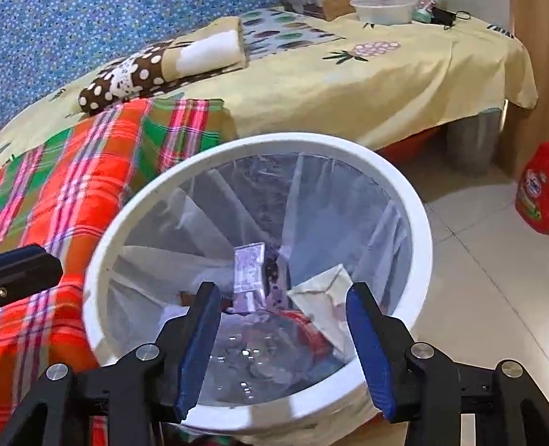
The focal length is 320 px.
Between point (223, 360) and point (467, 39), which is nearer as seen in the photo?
point (223, 360)

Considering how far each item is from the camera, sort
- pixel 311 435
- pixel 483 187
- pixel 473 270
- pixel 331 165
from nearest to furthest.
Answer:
pixel 311 435 < pixel 331 165 < pixel 473 270 < pixel 483 187

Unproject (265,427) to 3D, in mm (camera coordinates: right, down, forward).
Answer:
(-4, 92, 121)

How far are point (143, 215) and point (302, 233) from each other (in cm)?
16.2

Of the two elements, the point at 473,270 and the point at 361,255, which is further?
the point at 473,270

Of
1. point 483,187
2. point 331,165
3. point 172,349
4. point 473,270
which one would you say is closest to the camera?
point 172,349

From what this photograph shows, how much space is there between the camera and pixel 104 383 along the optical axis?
0.067m

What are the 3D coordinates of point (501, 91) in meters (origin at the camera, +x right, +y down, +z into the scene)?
(0.552, -0.314, 0.577)

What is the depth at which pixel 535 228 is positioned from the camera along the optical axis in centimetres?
67.5

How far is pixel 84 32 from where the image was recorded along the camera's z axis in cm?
106.7

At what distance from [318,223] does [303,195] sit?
0.104 feet

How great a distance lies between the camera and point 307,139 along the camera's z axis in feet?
0.886

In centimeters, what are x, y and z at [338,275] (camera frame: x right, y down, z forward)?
(5.9, 4.9, 29.1)

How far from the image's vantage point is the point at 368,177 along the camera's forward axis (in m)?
0.237

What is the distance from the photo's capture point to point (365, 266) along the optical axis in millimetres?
267

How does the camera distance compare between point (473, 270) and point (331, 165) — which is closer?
point (331, 165)

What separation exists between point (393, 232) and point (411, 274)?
0.197ft

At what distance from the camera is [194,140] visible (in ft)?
1.656

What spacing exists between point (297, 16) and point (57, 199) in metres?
1.160

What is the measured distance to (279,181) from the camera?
0.306 metres

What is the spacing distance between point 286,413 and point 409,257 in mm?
111

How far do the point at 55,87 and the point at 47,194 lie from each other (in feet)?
4.361

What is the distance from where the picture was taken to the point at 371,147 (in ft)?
2.097
